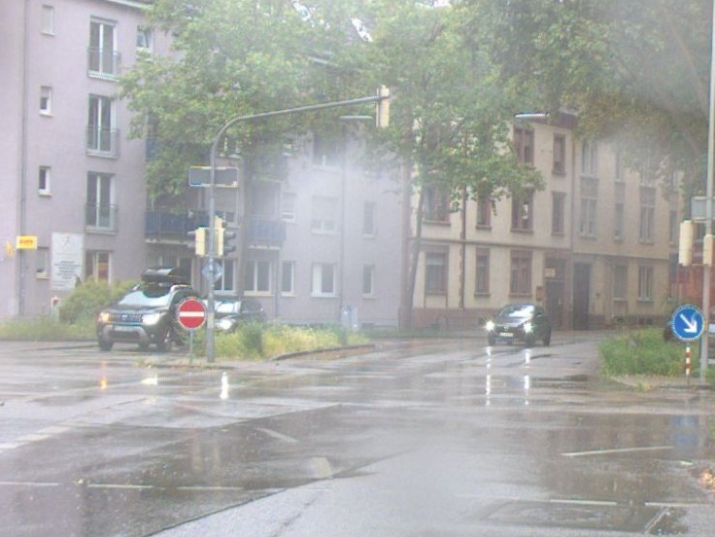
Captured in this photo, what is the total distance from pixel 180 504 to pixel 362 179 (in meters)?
41.5

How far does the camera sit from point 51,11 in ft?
191

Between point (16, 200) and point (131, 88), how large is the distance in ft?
18.8

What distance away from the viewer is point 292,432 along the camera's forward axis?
3312 cm

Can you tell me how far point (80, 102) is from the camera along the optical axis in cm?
5936

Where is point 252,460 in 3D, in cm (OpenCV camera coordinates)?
(-217, 381, 3296)

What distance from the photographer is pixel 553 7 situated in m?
36.4

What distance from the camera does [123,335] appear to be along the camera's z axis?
40787mm

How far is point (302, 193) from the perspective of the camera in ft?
229

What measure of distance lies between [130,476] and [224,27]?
2553 cm

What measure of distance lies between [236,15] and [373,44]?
7.26 m

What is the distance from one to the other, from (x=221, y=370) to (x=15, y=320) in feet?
62.8

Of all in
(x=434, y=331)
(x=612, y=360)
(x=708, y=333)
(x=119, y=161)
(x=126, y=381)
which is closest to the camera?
(x=708, y=333)

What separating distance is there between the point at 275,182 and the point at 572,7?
2180 centimetres

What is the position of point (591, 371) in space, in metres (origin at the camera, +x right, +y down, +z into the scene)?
(5.47, 2.27, 36.39)

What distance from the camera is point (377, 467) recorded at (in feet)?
43.7

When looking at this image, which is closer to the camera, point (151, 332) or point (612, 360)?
point (151, 332)

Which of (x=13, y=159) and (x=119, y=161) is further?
(x=119, y=161)

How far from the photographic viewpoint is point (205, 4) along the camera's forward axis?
60043mm

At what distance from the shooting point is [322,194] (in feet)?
232

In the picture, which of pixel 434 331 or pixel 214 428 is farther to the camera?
pixel 434 331

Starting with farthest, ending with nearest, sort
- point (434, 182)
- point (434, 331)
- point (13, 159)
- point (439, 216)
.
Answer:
point (439, 216) → point (434, 331) → point (434, 182) → point (13, 159)

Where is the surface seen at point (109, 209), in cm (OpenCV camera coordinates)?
(-937, -210, 6103)
